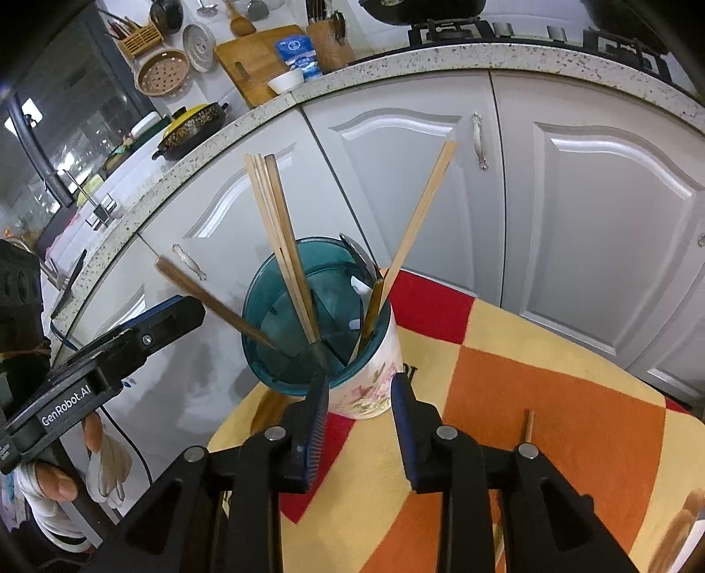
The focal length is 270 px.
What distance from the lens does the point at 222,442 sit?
11.73 inches

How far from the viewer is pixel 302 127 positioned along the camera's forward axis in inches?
21.37

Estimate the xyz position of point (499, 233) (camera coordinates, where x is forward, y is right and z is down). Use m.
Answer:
(0.501, 0.307, -0.168)

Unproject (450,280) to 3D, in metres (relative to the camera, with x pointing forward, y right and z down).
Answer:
(0.759, 0.278, -0.094)

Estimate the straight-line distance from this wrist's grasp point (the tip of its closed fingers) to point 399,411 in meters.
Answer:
0.04

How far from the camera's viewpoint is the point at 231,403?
0.69 m

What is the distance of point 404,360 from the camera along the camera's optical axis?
28.4 cm

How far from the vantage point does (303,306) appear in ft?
0.78

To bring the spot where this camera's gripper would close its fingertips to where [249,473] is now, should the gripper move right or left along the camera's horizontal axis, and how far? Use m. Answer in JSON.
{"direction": "left", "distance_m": 0.029}

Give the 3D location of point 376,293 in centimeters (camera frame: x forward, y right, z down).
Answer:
(15.9, 1.2, -1.1)

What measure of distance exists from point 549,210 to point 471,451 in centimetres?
49.1

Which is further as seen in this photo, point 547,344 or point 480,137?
point 480,137

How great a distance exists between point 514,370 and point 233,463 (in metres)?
0.25

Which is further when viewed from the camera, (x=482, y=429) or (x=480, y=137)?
(x=480, y=137)

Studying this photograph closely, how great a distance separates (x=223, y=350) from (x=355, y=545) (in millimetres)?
561

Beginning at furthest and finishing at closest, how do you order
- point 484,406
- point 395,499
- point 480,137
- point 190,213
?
point 190,213
point 480,137
point 484,406
point 395,499

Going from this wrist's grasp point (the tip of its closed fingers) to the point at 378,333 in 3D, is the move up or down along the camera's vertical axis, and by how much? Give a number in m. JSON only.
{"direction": "up", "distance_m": 0.024}

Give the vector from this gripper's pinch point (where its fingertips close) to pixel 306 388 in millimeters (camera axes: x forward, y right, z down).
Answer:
(41, -33, 13)

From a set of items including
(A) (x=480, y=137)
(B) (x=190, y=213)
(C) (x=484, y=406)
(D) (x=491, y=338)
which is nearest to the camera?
(C) (x=484, y=406)

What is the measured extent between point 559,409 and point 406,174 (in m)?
0.53

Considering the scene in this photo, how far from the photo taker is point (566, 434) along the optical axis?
172 millimetres

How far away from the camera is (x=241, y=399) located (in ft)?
2.33

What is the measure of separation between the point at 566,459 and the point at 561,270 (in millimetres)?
439

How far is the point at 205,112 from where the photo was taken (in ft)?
1.84

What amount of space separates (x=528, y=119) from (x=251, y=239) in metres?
0.60

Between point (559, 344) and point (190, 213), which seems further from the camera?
point (190, 213)

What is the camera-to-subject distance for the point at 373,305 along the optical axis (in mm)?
164
